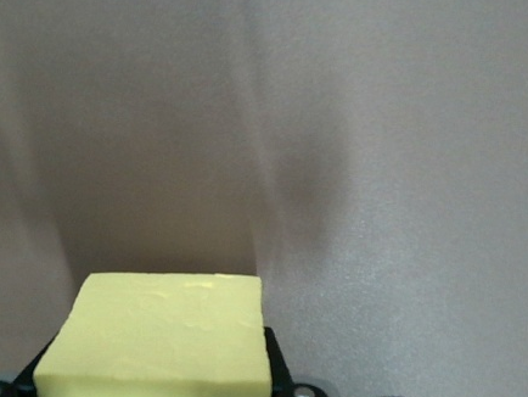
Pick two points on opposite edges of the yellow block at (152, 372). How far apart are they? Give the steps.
Real span ≈ 5.9 cm
Edges: (35, 372), (269, 372)
Span in pixels = 269 − 35 = 234 px
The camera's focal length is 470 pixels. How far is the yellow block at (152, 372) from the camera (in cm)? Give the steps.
Depth = focal length × real span / span in pixels = 470 × 5.9 / 234 = 11.9 cm
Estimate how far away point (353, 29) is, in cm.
15.1
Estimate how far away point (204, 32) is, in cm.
15.8
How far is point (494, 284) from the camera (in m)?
0.164
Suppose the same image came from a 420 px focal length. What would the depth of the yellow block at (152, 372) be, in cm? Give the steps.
Depth = focal length × real span / span in pixels = 420 × 5.9 / 234 = 10.6 cm
